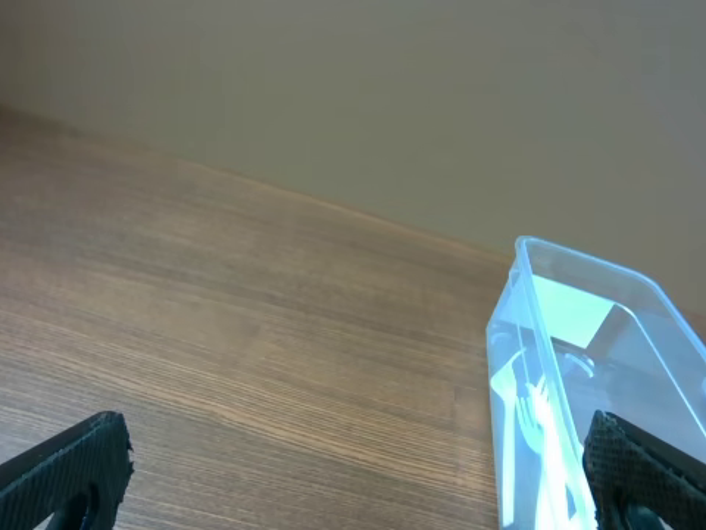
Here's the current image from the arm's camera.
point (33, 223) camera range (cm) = 42.3
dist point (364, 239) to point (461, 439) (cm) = 28.4
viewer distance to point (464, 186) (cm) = 58.8
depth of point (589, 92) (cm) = 51.2
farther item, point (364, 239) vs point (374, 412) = point (364, 239)
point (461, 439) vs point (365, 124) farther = point (365, 124)
